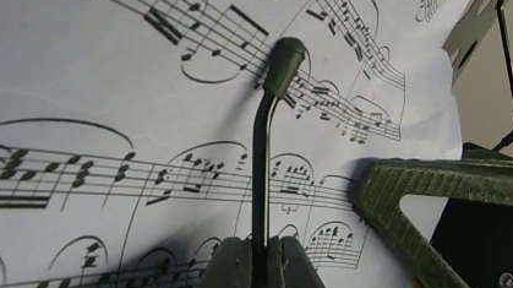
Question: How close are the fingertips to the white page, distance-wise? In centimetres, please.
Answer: 5 cm

